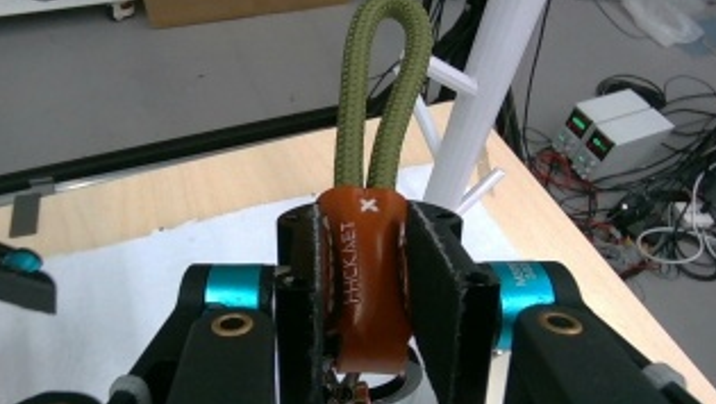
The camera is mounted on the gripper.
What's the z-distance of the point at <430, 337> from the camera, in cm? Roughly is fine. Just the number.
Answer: 9
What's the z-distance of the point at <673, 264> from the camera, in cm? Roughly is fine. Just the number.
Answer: 126
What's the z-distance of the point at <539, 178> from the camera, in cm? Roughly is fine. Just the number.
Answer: 139
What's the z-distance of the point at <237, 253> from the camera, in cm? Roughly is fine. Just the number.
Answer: 37
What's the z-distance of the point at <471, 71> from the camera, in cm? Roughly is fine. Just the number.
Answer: 22
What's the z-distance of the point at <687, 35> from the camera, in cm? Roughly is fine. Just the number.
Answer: 198
